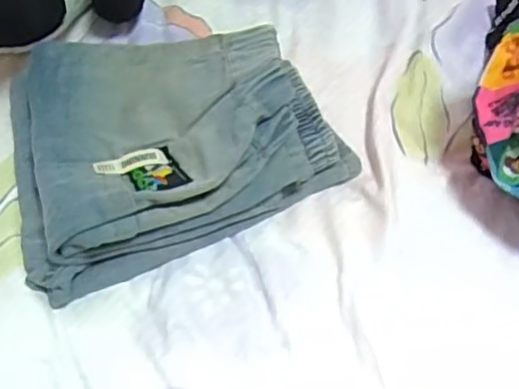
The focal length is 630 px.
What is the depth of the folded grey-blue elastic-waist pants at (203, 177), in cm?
56.3
